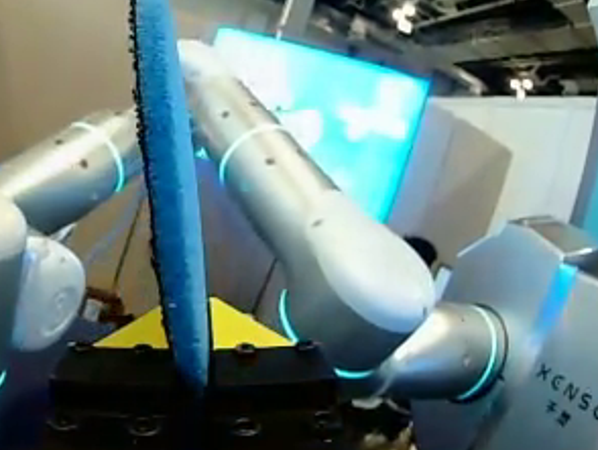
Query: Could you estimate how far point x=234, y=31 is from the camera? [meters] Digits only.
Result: 1.88
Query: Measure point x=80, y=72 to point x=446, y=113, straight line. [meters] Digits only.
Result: 2.16
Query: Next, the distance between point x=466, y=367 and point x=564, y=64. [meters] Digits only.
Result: 7.24
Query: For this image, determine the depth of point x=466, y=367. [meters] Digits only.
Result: 0.46
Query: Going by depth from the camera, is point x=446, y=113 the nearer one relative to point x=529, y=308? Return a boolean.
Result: false
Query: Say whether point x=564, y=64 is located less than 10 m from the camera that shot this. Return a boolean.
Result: true
